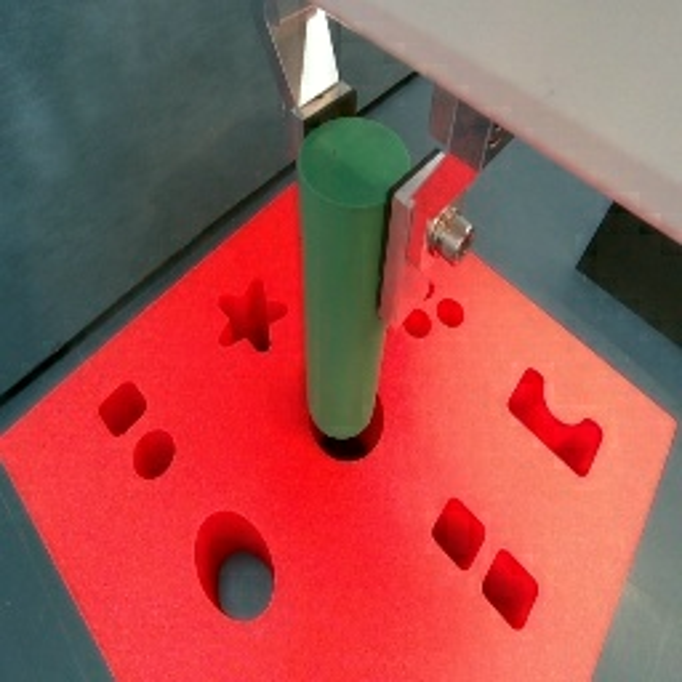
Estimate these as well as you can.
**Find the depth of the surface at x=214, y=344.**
Approx. 21.0 centimeters.

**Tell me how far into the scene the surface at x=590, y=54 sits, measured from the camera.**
Approx. 5.8 centimeters.

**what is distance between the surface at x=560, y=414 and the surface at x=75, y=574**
Approx. 21.9 centimeters.

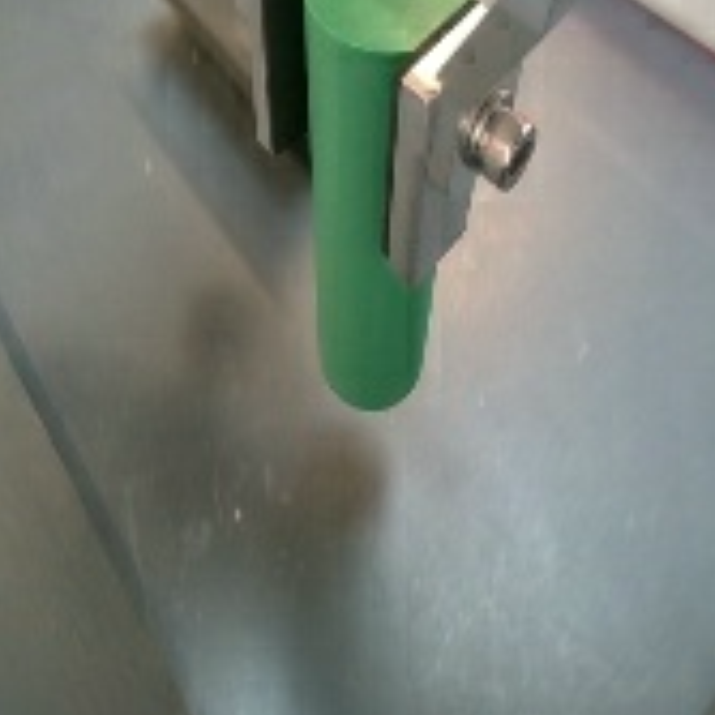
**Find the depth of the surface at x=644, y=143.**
Approx. 30.7 centimeters.

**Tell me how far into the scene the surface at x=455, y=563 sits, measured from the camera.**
Approx. 22.9 centimeters.

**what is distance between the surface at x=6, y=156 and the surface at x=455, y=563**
Approx. 23.9 centimeters.

